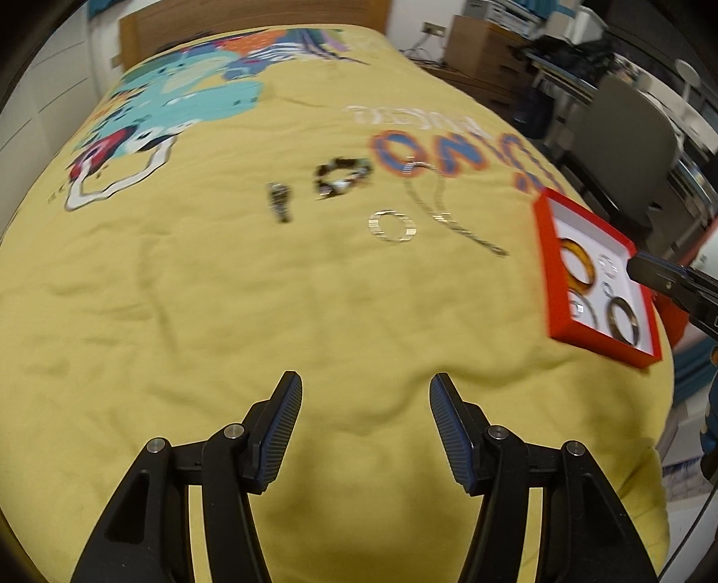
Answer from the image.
From where this photo was taken, how far away is the spot at pixel (313, 452)?
(A) 151 millimetres (B) 94 millimetres
Answer:
(A) 151 millimetres
I wonder if the spot at pixel (208, 241) is further away from the camera than the spot at pixel (418, 533).
(A) No (B) Yes
Answer:
(B) Yes
In terms of depth, which comes first from the camera: the spot at pixel (381, 168) or the spot at pixel (296, 338)?
(A) the spot at pixel (296, 338) (B) the spot at pixel (381, 168)
Answer:
(A) the spot at pixel (296, 338)
What distance separates the spot at pixel (302, 134) from the camera?
(A) 333 millimetres (B) 550 millimetres
Answer:
(A) 333 millimetres
Work out how far the spot at pixel (199, 261) is from the camera's viewpoint.
(A) 349 millimetres (B) 943 millimetres (C) 213 millimetres (D) 574 millimetres
Answer:
(C) 213 millimetres
